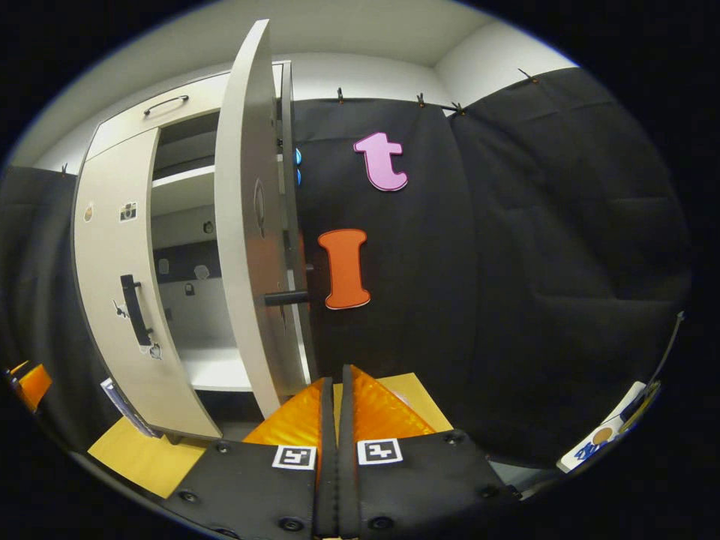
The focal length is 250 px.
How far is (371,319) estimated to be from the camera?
3.190 feet

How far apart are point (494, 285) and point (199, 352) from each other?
1.104 m

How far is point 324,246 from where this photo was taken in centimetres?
89.5

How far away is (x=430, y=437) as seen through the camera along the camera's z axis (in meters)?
0.062

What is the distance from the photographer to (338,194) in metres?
0.883

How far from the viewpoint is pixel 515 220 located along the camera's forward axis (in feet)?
2.599

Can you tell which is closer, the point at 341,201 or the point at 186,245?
the point at 186,245

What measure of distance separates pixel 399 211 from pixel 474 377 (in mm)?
990

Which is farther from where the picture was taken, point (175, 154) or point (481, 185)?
point (481, 185)

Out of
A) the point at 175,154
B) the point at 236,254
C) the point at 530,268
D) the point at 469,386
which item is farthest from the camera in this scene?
the point at 469,386

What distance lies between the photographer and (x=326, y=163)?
85.7cm

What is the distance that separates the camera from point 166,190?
334mm

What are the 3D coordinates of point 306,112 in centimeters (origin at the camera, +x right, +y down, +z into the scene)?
(-20.7, -78.4, 81.4)

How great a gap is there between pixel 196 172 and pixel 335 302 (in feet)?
2.391

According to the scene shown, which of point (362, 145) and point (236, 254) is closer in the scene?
point (236, 254)

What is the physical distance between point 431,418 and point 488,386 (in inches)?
18.92

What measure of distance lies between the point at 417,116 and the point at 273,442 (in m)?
1.275

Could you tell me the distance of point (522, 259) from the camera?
789 mm

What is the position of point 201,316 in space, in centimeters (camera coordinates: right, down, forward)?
(-45.1, 15.2, 56.6)

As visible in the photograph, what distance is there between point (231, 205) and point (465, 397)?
4.701 feet

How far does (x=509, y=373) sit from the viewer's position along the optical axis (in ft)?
2.699

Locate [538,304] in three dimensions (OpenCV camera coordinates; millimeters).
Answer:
(692, 142, 724)

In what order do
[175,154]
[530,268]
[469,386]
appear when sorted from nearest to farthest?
[175,154], [530,268], [469,386]
